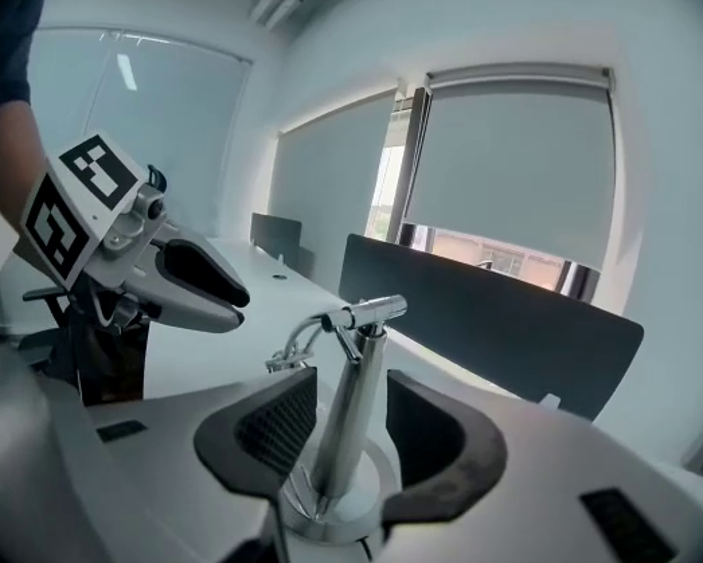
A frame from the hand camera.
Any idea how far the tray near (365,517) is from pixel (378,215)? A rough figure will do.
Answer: This photo doesn't show any tray.
depth from camera for pixel (329,278)
A rough figure will do.
Answer: Pixel (329,278) sits 42 inches from the camera.
Looking at this photo, what's the depth of pixel (358,255)? A rough figure will do.
Answer: The camera is separated from pixel (358,255) by 26 inches.
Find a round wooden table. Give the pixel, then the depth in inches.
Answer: No round wooden table in view, so I can't say.
Straight-line distance, the upright post near (355,386) to pixel (507,316)? A rough figure will do.
Answer: The Euclidean distance from the upright post near (355,386) to pixel (507,316) measures 15 inches.
